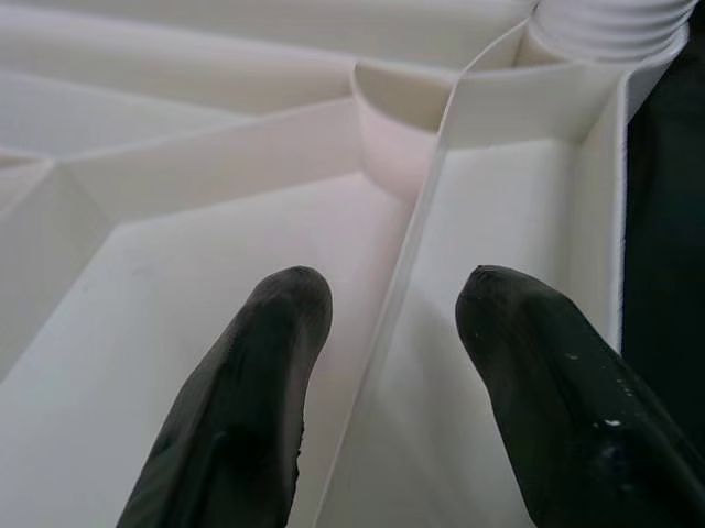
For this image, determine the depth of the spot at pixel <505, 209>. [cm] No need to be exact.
Roughly 17 centimeters
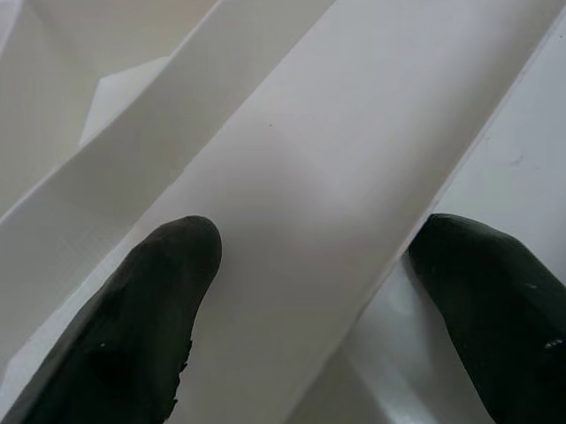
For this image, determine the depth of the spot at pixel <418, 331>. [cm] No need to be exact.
Roughly 9 centimeters
